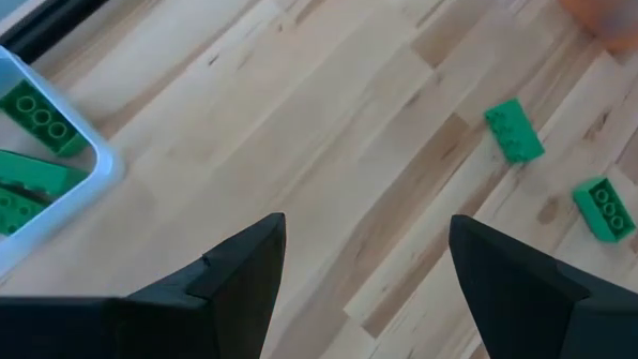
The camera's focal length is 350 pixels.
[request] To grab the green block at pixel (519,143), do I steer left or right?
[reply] right
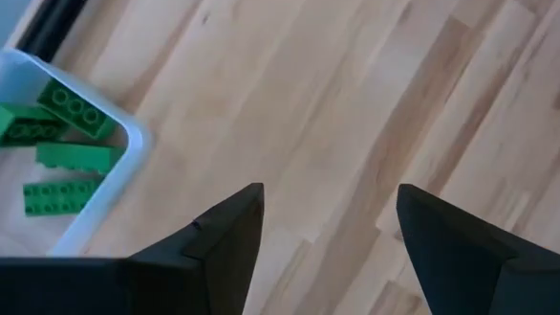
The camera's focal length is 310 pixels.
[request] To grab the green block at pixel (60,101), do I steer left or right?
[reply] left
